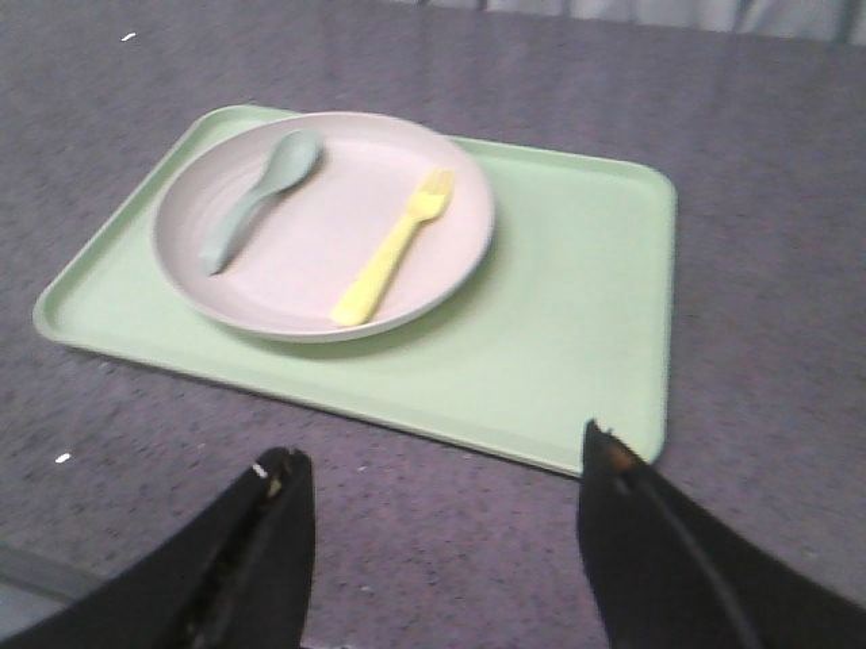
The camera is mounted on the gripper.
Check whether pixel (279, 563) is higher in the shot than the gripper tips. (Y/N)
N
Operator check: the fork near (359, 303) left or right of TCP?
left
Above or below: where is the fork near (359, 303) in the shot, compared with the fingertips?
above
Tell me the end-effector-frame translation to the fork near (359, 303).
4.9cm to the left, 7.2cm down, 29.3cm forward
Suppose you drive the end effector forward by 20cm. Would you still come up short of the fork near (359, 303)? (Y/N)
Y
